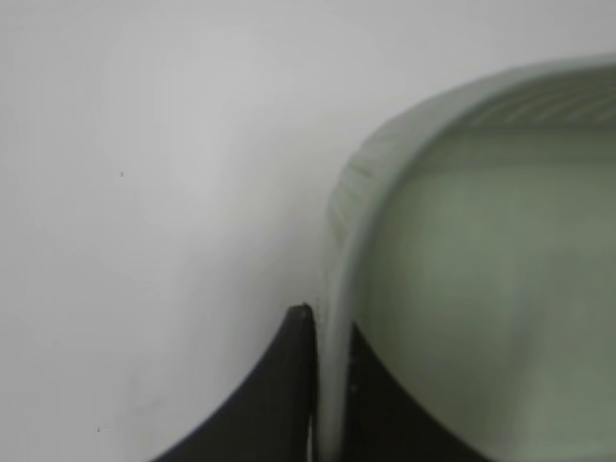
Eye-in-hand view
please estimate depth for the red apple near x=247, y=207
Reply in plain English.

I can't see the red apple here.

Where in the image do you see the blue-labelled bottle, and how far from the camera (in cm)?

I don't see a blue-labelled bottle.

